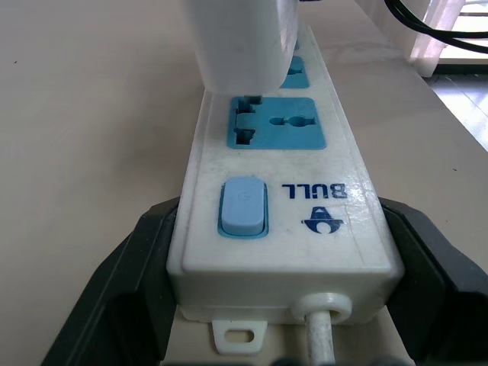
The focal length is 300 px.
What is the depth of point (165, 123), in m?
0.16
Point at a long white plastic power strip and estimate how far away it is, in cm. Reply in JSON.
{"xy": [287, 274], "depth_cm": 7.1}
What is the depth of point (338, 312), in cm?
7.9
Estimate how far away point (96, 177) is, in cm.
13.4
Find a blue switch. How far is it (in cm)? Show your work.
Pixel: (242, 210)
Opposite edges: (221, 205), (265, 208)
Size in pixels = sqrt((265 - 221)^2 + (208 - 205)^2) = 44 px
Physical size ≈ 1.1 cm
Depth = focal length * physical size / size in pixels = 300 * 1.1 / 44 = 7.5 cm
